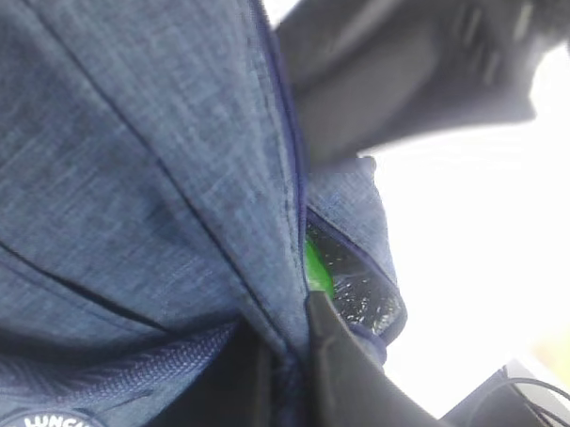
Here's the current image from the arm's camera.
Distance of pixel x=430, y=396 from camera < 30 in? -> yep
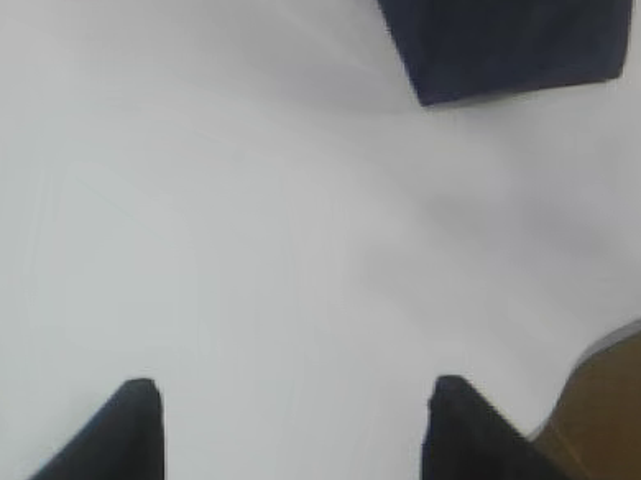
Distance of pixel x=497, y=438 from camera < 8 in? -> yep
